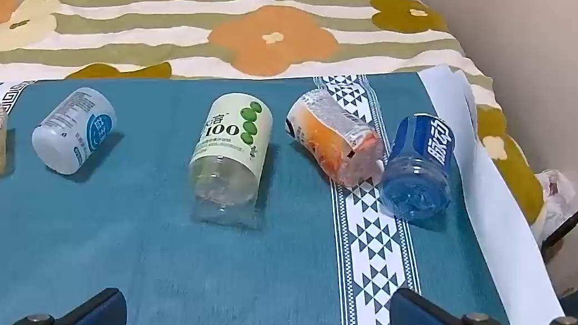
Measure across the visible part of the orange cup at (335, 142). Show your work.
True size ≈ 5.4 cm
Edge pixels: (316, 160), (361, 120)
Apparent size = sqrt((361 - 316)^2 + (160 - 120)^2) = 60 px
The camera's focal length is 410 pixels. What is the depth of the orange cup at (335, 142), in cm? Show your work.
Distance from the camera = focal length * true size / apparent size = 410 * 5.4 / 60 = 36.9 cm
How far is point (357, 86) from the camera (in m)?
0.478
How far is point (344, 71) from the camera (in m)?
0.756
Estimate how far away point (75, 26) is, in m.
0.913
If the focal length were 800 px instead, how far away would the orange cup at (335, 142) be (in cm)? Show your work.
Distance from the camera = focal length * true size / apparent size = 800 * 5.4 / 60 = 72.0 cm
